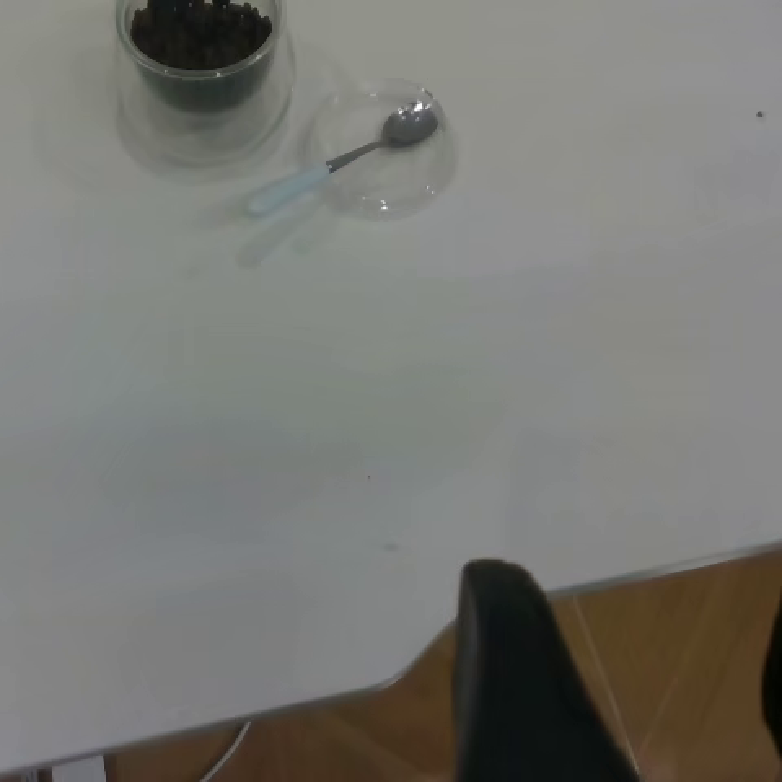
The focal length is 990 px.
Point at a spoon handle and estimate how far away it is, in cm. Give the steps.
Position in the image: (295, 186)
Opposite edges: (247, 211), (353, 150)
Span in pixels = sqrt((353 - 247)^2 + (211 - 150)^2) = 122 px
True span: about 7.3 cm
Distance from the camera = focal length * true span / span in pixels = 990 * 7.3 / 122 = 59.2 cm
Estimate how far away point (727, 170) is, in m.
0.569
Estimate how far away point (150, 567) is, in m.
0.478
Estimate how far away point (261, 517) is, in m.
0.489
